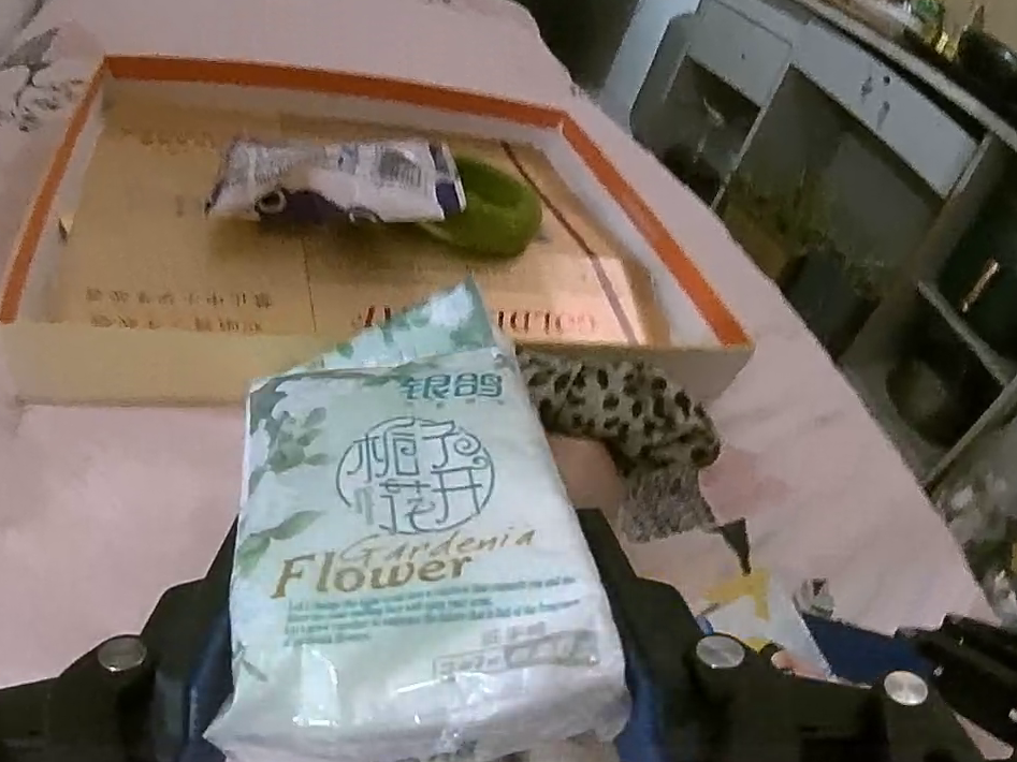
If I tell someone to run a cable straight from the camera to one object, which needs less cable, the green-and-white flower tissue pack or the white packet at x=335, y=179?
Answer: the green-and-white flower tissue pack
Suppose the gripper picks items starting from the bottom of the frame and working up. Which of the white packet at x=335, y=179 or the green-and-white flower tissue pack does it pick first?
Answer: the green-and-white flower tissue pack
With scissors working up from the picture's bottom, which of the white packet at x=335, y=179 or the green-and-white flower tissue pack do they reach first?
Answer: the green-and-white flower tissue pack
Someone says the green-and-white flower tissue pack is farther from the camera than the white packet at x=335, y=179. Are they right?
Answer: no
